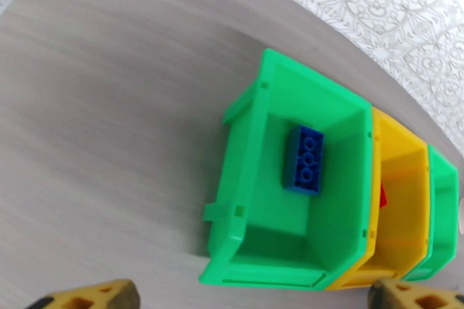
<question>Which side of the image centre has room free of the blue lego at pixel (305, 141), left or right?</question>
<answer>left</answer>
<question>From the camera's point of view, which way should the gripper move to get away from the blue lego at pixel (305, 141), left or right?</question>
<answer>left</answer>
